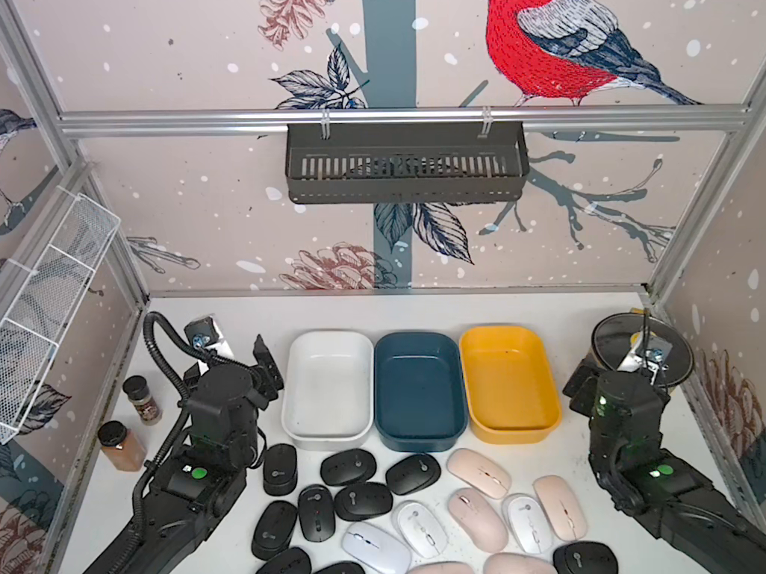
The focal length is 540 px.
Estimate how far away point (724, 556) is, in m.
0.51
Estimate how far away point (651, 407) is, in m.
0.59
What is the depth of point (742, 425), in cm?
98.7
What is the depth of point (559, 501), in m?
0.89
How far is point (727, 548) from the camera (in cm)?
51.0
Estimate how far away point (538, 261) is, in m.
1.23
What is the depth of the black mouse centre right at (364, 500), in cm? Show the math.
Endpoints: (334, 500), (394, 500)
True size ≈ 10.1 cm
Size in the image = 394 - 334 = 60 px
Distance from the camera = focal length · true size / size in the image = 540 · 10.1 / 60 = 90.9 cm
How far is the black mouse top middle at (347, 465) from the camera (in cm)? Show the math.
Endpoints: (319, 465), (375, 465)
True size ≈ 9.9 cm
Size in the image = 375 - 319 = 56 px
Distance from the camera = focal length · true size / size in the image = 540 · 9.9 / 56 = 95.5 cm
